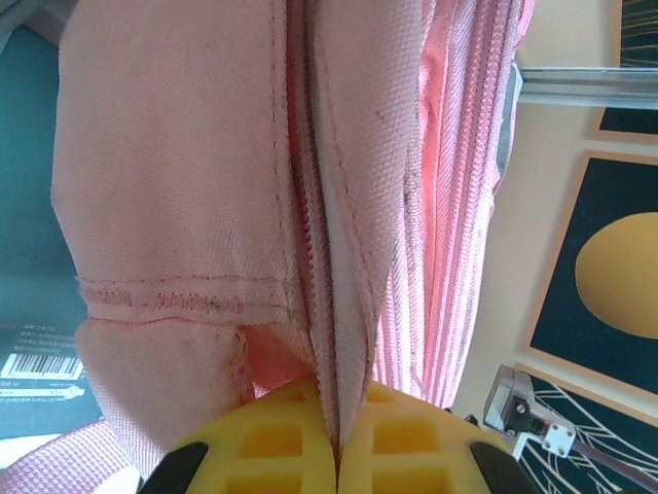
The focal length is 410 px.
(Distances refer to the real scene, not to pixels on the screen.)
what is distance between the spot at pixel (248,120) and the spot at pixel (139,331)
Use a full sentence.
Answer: Measured point to point, the spot at pixel (248,120) and the spot at pixel (139,331) are 5.5 centimeters apart.
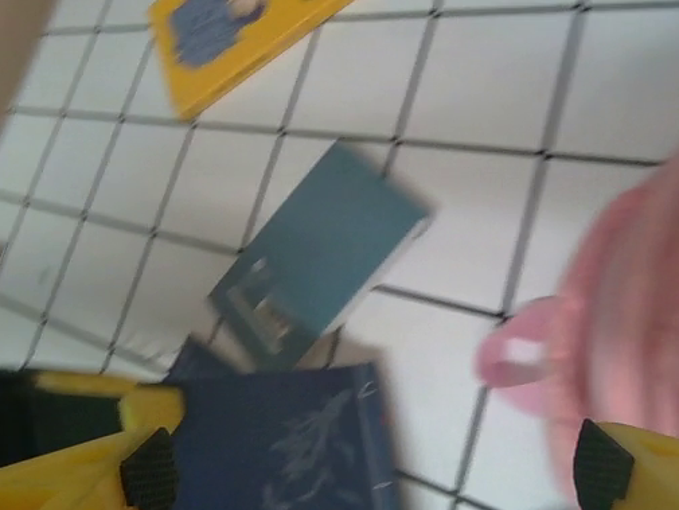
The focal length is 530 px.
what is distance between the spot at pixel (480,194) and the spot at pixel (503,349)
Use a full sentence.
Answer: Measured point to point, the spot at pixel (480,194) and the spot at pixel (503,349) are 9.5 centimeters apart.
